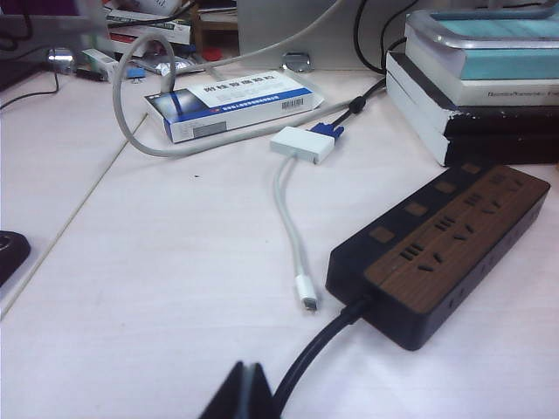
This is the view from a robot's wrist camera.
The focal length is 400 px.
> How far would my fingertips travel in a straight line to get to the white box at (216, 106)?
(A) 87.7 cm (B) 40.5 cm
B
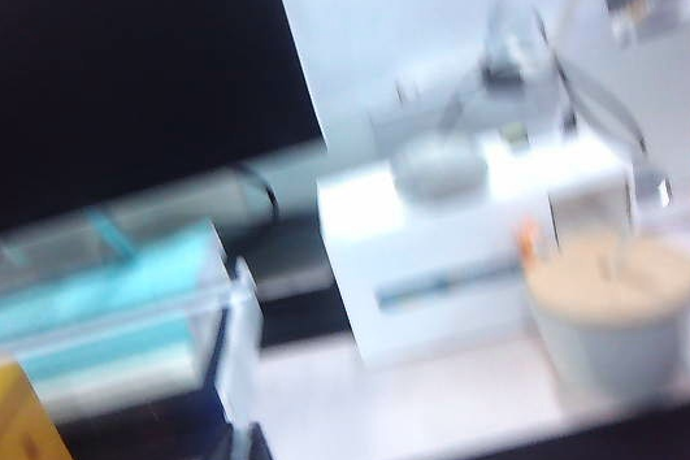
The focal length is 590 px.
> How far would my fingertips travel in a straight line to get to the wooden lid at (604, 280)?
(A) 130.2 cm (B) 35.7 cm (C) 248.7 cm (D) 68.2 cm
B
